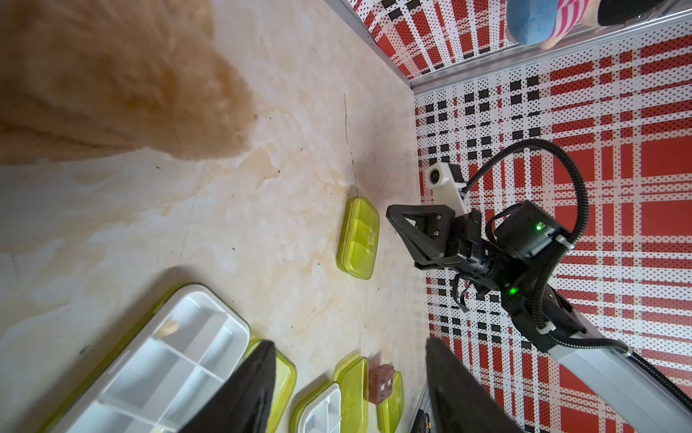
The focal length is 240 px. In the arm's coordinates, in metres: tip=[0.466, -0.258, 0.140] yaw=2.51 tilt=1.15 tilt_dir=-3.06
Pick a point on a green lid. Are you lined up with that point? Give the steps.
Green lid: pixel (356, 256)
Where the gripper would land if it went straight down: (199, 318)
Gap right in the image ~ 0.187 m
Gap up in the image ~ 0.037 m
Image right, in the arm's axes = (cos(yaw), sin(yaw)) = (cos(2.51), sin(2.51)) = (-0.807, 0.590)
Image up, in the arm's axes = (-sin(yaw), cos(yaw)) = (-0.590, -0.807)
Move = gap right * image right + gap up * image up = 0.187 * (-0.807, 0.590) + 0.037 * (-0.590, -0.807) = (-0.173, 0.080) m
Target = tip + move = (0.466, -0.258) + (-0.173, 0.080) = (0.293, -0.178) m
Length of the move = sqrt((-0.173)**2 + 0.080**2) = 0.191 m
Lined up (within 0.02 m)? 0.191 >= 0.02, so no
